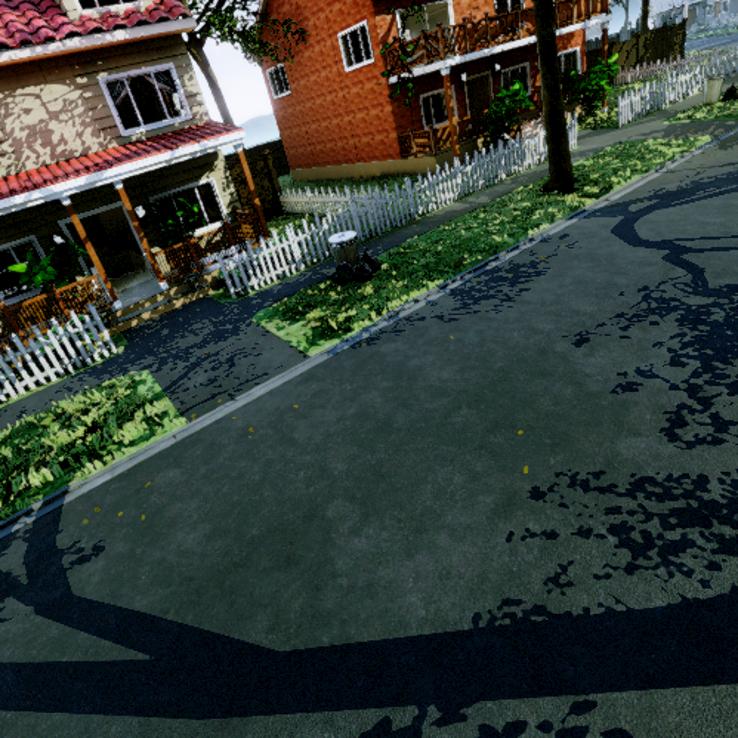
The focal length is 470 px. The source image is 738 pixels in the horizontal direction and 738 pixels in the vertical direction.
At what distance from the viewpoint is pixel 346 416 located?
6.38 metres

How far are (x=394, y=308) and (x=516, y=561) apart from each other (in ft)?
18.8

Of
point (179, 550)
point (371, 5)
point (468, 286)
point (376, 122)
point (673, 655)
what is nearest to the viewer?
point (673, 655)

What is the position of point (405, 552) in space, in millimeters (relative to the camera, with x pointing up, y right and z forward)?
(-1638, 316, 4383)

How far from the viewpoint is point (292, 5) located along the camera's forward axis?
2000cm

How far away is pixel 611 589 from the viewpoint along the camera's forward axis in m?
3.76

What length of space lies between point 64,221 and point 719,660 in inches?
562

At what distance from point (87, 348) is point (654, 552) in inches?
434

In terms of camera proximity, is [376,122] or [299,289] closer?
[299,289]

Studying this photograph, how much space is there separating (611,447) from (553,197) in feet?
31.3

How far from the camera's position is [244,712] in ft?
11.5

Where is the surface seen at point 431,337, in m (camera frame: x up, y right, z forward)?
(0.52, 0.98, 7.74)

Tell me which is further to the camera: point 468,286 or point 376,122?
point 376,122

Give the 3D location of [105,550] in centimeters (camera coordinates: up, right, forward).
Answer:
(-201, -294, 518)

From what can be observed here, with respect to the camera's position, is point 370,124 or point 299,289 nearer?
point 299,289

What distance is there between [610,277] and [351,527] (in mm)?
6232

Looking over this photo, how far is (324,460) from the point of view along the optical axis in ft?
18.7

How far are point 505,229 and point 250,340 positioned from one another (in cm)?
666

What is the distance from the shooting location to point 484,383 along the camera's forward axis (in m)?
6.33

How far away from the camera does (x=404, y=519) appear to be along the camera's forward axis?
15.4ft

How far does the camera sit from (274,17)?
21339 mm

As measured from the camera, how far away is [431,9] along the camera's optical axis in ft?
71.1

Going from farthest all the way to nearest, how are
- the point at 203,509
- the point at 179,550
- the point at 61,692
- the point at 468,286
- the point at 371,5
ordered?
1. the point at 371,5
2. the point at 468,286
3. the point at 203,509
4. the point at 179,550
5. the point at 61,692
